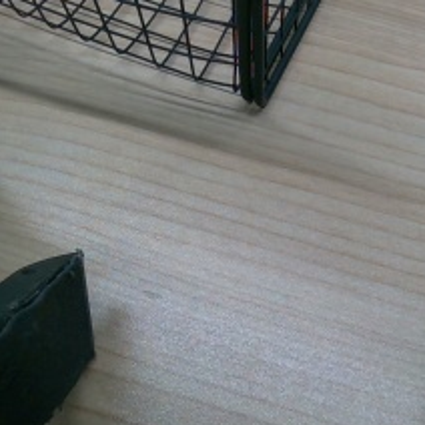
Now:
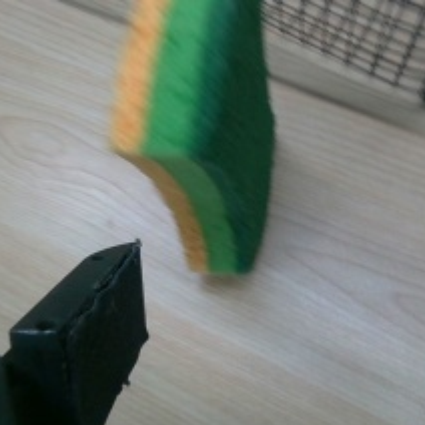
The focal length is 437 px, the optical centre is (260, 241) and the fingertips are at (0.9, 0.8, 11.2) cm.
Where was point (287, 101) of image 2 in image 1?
[23, 117]
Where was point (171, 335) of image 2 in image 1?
out of view
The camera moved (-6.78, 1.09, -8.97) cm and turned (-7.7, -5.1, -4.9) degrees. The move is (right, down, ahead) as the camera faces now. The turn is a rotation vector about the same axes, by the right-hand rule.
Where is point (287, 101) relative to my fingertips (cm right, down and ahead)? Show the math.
Match in image 1: (23, 117)
Lens distortion: small
Corrected for the turn = (23, 117) rotated by (7.7, 5.1, 4.9) degrees = (74, 39)
Shift in x = 74 − 287 = -213 px
Pixels from centre = 74 − 260 = -186 px
Depth = (focal length × move right − pixels from centre × move ahead) ÷ shift = (437 × (-6.78) − (-186) × (-8.97)) ÷ (-213) = (-2962.86 − 1668.42) ÷ (-213) = -4631.28 ÷ (-213) = 21.7 cm
Right of the camera = (x − centre x) × depth ÷ focal length = (287 − 260) × 21.7 ÷ 437 = 1.3 cm
Down from the camera = (y − centre y) × depth ÷ focal length = (101 − 241) × 21.7 ÷ 437 = -7.0 cm
Offset = (right, down, depth) − fingertips = (1.3, -7.0, 21.7) − (0.9, 0.8, 11.2) = (0.4, -7.8, 10.5) cm
Is that point where the fingertips would close? no
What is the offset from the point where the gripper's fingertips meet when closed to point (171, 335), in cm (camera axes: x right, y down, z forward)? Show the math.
Match in image 1: out of view, so can't triangulate
Depth by eye ≈ 18.2 cm
Right of the camera = (x − centre x) × depth ÷ focal length = (171 − 260) × 18.2 ÷ 437 = -3.7 cm
Down from the camera = (y − centre y) × depth ÷ focal length = (335 − 241) × 18.2 ÷ 437 = 3.9 cm
Offset = (right, down, depth) − fingertips = (-3.7, 3.9, 18.2) − (0.9, 0.8, 11.2) = (-4.6, 3.1, 7.0) cm
Is that point where the fingertips would close? no
